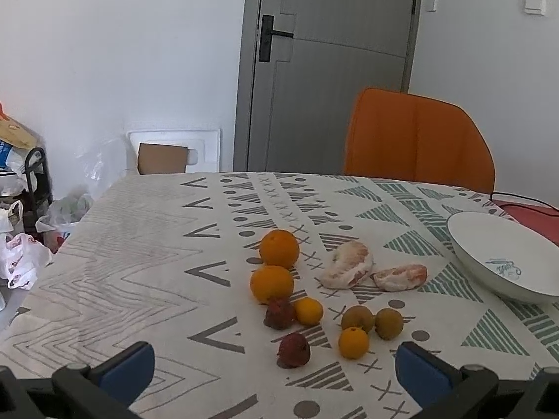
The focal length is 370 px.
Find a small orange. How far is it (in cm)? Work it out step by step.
Position in the image: (279, 247)
Endpoints: (259, 244), (299, 252)
Span in pixels = √((299 - 259)² + (252 - 244)²) = 41 px
Physical span ≈ 4.2 cm
Depth = focal length × physical span / span in pixels = 370 × 4.2 / 41 = 37.9 cm
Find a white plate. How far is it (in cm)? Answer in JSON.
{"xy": [508, 256], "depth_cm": 45.1}
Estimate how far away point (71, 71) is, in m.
1.41
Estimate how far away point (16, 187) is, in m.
1.44
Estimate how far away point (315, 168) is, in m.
1.91
